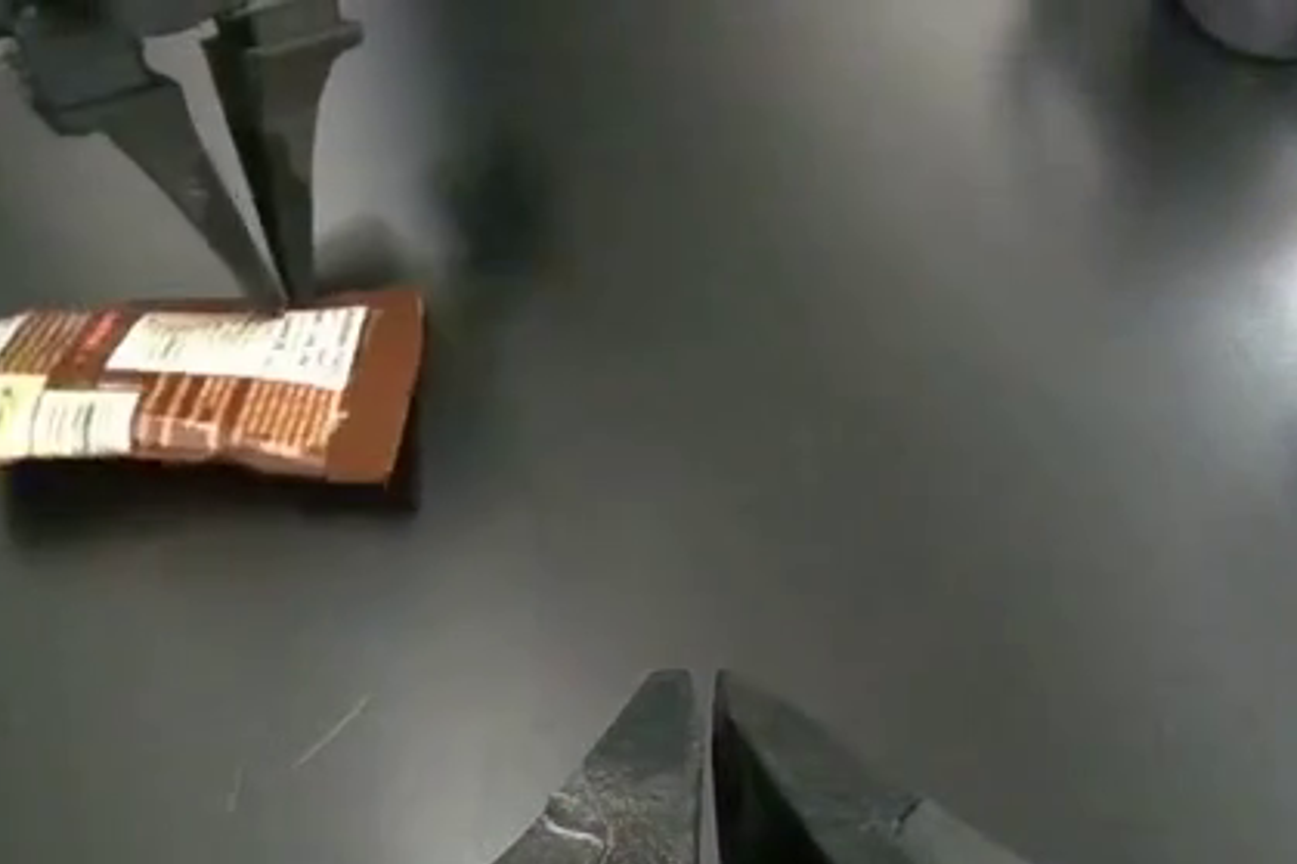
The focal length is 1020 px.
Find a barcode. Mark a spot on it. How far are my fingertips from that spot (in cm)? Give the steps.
Where the fingertips would meet: pixel (725, 727), depth ≈ 10.9 cm
Barcode: pixel (298, 345), depth ≈ 28.1 cm
Forward = object depth − fingertip depth = 28.1 − 10.9 = 17.2 cm
Right of the fingertips ≈ -10.2 cm
Down from the fingertips ≈ -7.7 cm
Distance = √(forward² + right² + down²) = √(17.2² + (-10.2)² + (-7.7)²) = 21.4 cm
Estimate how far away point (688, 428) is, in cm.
27.3
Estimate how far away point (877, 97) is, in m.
0.330
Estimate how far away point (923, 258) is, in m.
0.297
